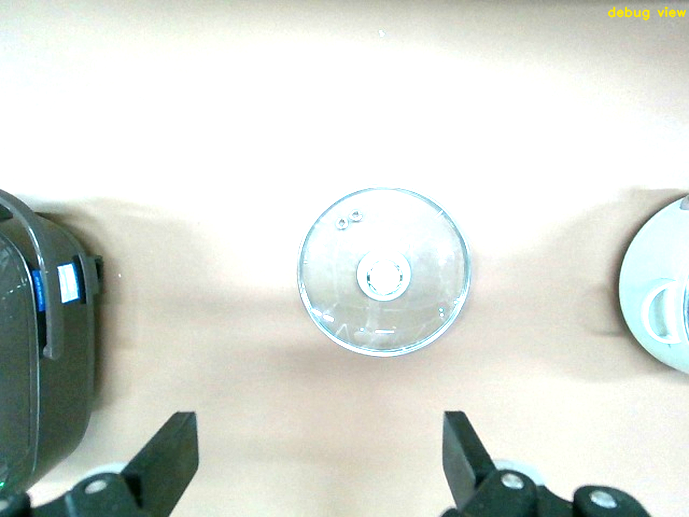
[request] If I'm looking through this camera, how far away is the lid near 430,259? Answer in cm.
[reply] 58.2
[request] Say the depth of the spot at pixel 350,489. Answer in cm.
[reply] 61.8
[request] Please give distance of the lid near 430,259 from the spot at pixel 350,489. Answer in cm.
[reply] 36.2
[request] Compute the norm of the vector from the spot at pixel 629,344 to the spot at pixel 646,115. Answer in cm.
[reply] 31.4
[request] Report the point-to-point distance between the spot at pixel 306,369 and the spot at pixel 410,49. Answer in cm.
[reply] 46.4
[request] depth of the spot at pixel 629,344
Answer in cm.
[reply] 58.7
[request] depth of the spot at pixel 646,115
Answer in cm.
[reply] 55.4
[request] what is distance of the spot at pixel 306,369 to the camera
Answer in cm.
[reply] 60.2
